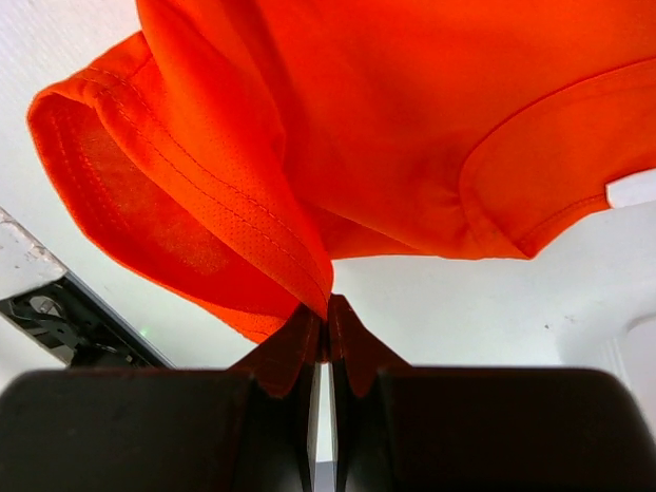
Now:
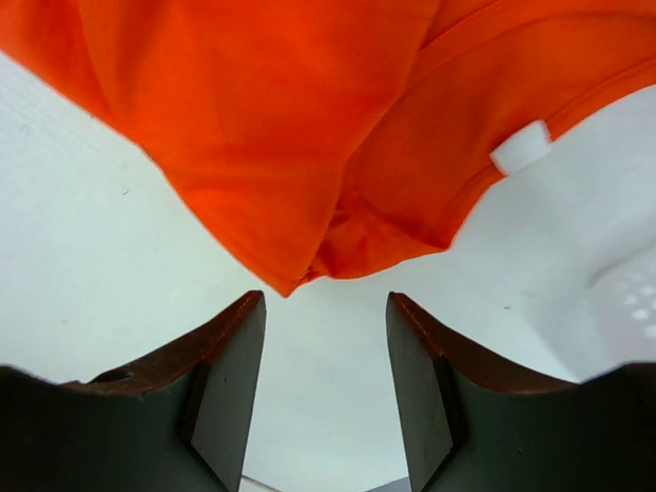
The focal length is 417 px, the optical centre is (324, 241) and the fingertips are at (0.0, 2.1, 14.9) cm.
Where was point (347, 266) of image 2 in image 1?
[442, 246]
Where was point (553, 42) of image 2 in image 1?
out of view
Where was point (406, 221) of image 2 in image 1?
[505, 222]
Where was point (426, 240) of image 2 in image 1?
[517, 244]
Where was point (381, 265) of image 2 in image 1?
[471, 254]
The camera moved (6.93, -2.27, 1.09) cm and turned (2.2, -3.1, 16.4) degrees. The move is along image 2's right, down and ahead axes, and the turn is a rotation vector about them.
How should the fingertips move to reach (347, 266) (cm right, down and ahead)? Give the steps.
Same point in image 1: (442, 246)
Lens distortion: small
With the camera's turn undone = (442, 246) rotated by (-2.2, 3.1, -16.4) degrees = (465, 225)
Disparity in x = 465 − 347 = 118 px
Pixels from centre = 465 − 324 = 141 px
Depth = (focal length × move right − pixels from centre × move ahead) / disparity = (417 × 6.93 − 141 × 1.09) / 118 = (2889.81 − 153.69) / 118 = 2736.12 / 118 = 23.2 cm
Right of the camera = (x − centre x) × depth / focal length = (347 − 324) × 23.2 / 417 = 1.3 cm
Down from the camera = (y − centre y) × depth / focal length = (266 − 241) × 23.2 / 417 = 1.4 cm
Offset = (right, down, depth) − fingertips = (1.3, 1.4, 23.2) − (0.0, 2.1, 14.9) = (1.3, -0.7, 8.3) cm
Between the fingers? no
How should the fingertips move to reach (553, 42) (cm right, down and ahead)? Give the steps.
Same point in image 1: out of view, so can't triangulate
Estimated depth ≈ 17.8 cm
Right of the camera ≈ 9.9 cm
Down from the camera ≈ -8.6 cm
Offset = (right, down, depth) − fingertips = (9.9, -8.6, 17.8) − (0.0, 2.1, 14.9) = (9.9, -10.7, 2.9) cm
Between the fingers? no
